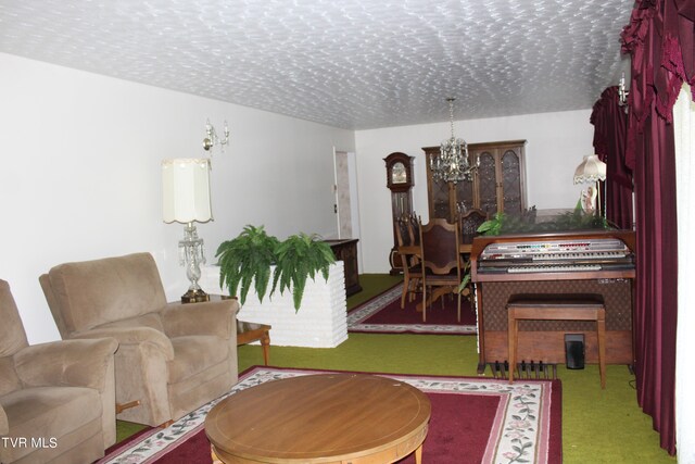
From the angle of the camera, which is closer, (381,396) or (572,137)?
(381,396)

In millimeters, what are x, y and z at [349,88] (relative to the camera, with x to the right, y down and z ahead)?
(16, -1431, 5965)

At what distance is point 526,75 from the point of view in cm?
578

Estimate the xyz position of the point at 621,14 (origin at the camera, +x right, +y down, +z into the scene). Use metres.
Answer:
(1.74, -1.38, 3.79)

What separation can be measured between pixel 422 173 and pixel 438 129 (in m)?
0.72

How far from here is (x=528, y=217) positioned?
14.9ft

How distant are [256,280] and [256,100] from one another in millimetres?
2038

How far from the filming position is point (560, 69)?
219 inches

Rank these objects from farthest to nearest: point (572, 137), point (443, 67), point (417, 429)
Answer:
1. point (572, 137)
2. point (443, 67)
3. point (417, 429)

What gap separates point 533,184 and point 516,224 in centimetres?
503

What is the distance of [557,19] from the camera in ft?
12.5

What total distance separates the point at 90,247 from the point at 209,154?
1.80 m

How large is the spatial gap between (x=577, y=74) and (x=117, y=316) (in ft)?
15.5

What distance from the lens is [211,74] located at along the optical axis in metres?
4.87

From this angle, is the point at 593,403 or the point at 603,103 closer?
the point at 593,403

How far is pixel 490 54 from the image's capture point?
4758mm

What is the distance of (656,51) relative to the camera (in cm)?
250

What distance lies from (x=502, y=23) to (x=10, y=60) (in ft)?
10.4

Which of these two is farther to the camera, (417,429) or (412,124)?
(412,124)

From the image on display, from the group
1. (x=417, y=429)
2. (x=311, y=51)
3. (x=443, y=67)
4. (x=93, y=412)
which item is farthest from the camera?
(x=443, y=67)

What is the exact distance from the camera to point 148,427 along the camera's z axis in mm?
3641

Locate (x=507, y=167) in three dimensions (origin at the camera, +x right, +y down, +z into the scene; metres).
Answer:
(2.39, -0.95, 8.90)

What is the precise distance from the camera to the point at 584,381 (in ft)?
13.0
